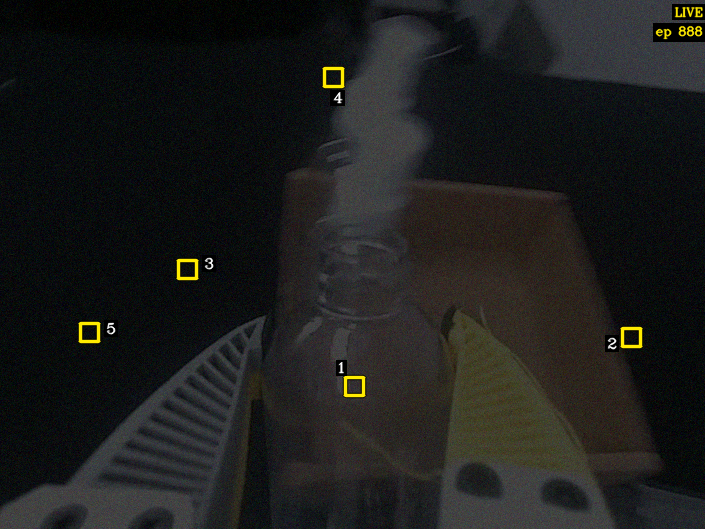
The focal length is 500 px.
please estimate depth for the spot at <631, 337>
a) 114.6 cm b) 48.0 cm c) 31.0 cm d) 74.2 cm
c
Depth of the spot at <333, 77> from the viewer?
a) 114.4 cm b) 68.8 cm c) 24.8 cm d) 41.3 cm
d
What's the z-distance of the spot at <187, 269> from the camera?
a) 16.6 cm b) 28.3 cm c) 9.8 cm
b
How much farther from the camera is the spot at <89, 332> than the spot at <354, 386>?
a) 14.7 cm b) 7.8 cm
a
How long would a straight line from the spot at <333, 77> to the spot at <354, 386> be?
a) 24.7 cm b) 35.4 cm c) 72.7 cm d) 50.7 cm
b
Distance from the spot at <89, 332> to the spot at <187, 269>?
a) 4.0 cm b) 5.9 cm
b
